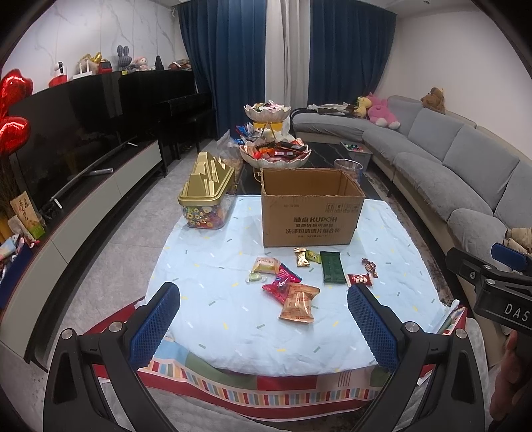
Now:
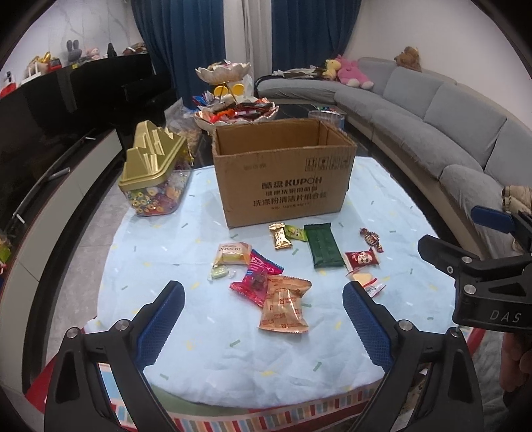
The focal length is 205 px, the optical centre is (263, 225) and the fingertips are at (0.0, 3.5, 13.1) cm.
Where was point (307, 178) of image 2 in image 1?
[326, 217]
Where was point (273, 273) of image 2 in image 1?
[294, 281]
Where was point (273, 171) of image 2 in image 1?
[302, 210]
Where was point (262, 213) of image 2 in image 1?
[291, 239]
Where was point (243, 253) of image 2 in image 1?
[274, 265]
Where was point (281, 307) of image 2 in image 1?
[298, 303]
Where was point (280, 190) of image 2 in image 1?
[306, 224]
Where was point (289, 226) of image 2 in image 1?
[309, 250]
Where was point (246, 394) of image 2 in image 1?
[263, 363]
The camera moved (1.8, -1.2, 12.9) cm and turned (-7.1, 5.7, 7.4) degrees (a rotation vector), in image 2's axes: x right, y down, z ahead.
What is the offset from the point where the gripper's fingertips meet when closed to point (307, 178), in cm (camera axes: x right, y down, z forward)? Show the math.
Match in image 1: (326, 217)
Lens distortion: small
Without the rotation = (326, 217) rotated by (7.1, -5.7, -7.4) degrees = (302, 185)
Shift in y = 185 − 178 = 7 px, too small to triangulate
Depth by eye ≈ 32.4 cm
Right of the camera ≈ 7.1 cm
Down from the camera ≈ -7.8 cm
From the fingertips = (right, down, depth) − fingertips = (7.1, -7.8, 32.4) − (0.0, 3.5, 13.1) = (7.1, -11.3, 19.3) cm
Would closing now pinch that exact spot? no
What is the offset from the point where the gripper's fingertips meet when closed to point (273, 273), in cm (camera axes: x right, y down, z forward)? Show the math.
Match in image 1: (294, 281)
Lens distortion: too large to triangulate
Depth by eye ≈ 28.9 cm
Right of the camera = (x − centre x) × depth / focal length = (273 − 263) × 28.9 / 205 = 1.4 cm
Down from the camera = (y − centre y) × depth / focal length = (273 − 225) × 28.9 / 205 = 6.8 cm
From the fingertips = (right, down, depth) − fingertips = (1.4, 6.8, 28.9) − (0.0, 3.5, 13.1) = (1.4, 3.3, 15.8) cm
Would closing now pinch that exact spot? no
